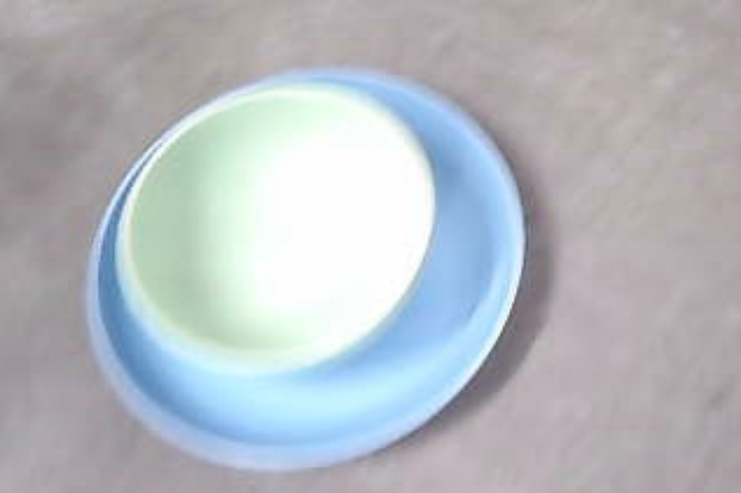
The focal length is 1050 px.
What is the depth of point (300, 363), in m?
0.416
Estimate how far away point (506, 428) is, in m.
0.450
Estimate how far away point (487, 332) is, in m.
0.461
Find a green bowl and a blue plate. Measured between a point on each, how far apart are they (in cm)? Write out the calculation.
Green bowl: at (276, 225), depth ≈ 49.3 cm
Blue plate: at (333, 412), depth ≈ 45.9 cm
Gap across the image ≈ 9.0 cm
Depth gap = 49.3 - 45.9 = 3.4 cm
Distance = sqrt(gap across the image^2 + depth gap^2) = sqrt(9.0^2 + 3.4^2) = 9.6 cm
